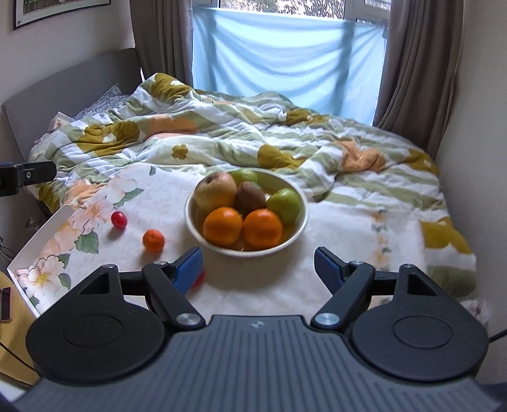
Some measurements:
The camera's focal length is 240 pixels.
For a 0.071 m opening, is the large orange at [222, 223] narrow enough? Answer yes or no. -> yes
What is the distance between the camera and the bowl? -> 0.426 m
